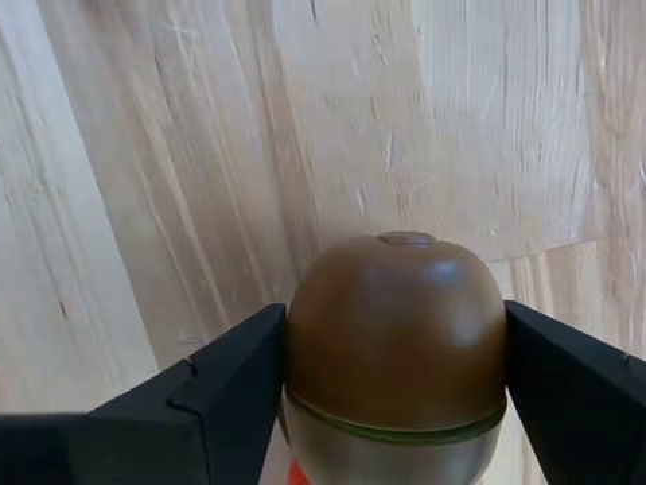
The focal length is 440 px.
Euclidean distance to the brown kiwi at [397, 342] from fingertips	2.6 cm
